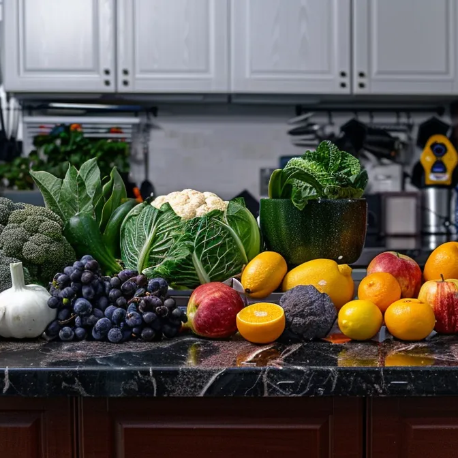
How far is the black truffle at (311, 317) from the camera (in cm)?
121.3
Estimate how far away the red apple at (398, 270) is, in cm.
137.0
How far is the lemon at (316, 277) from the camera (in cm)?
132.8
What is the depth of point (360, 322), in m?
1.217
